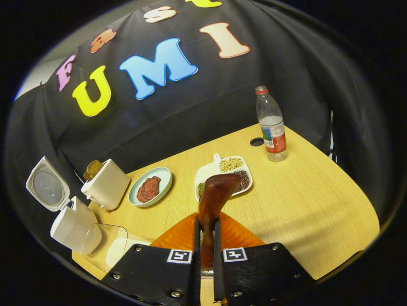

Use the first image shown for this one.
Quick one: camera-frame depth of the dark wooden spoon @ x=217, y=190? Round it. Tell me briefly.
9 centimeters from the camera.
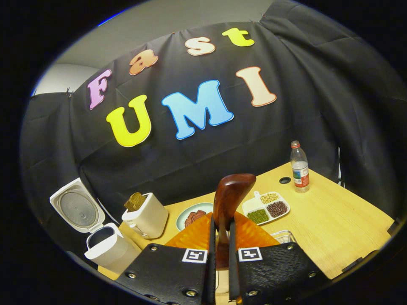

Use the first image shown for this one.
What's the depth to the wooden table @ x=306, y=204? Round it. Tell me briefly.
Close to 20 centimeters.
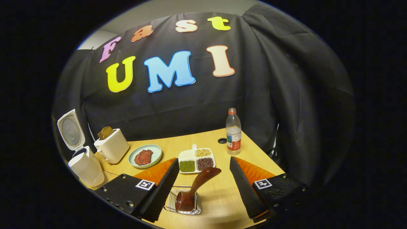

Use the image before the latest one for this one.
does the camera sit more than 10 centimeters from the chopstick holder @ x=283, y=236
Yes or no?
Yes.
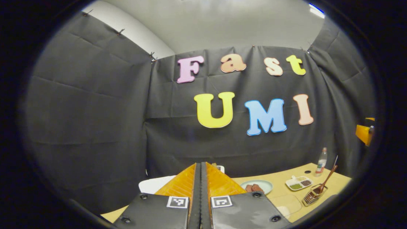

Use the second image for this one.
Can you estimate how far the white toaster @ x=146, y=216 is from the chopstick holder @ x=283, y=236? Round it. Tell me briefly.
About 52 centimeters.
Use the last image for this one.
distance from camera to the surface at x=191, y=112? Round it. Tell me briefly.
About 107 centimeters from the camera.
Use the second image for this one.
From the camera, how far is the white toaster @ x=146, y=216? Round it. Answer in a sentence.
It's roughly 48 centimeters from the lens.
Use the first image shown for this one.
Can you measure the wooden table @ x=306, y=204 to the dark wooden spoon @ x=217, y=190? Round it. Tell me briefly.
Somewhere around 24 centimeters.
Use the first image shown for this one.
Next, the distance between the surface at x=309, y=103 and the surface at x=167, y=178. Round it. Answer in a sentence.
I'd say 74 centimeters.
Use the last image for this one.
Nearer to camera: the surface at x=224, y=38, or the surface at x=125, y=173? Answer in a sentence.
The surface at x=125, y=173 is closer.
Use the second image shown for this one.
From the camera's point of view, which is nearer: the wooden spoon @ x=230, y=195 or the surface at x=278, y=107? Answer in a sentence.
The wooden spoon @ x=230, y=195 is nearer the lens.
